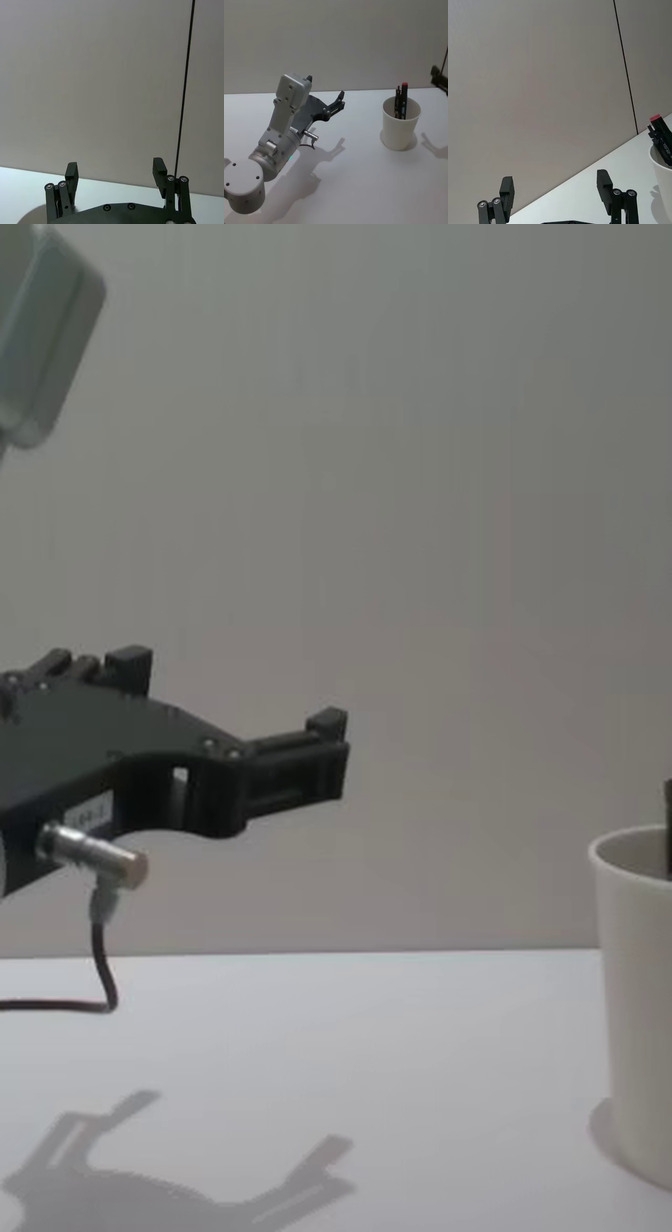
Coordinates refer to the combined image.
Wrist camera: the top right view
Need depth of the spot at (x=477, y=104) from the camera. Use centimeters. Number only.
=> 32.8
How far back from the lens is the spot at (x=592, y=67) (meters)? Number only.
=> 0.440
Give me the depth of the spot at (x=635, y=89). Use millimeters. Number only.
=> 518
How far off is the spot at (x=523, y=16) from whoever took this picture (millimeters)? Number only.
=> 349
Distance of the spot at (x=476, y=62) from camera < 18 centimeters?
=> No.
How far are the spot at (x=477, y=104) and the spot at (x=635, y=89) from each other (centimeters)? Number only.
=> 37.9
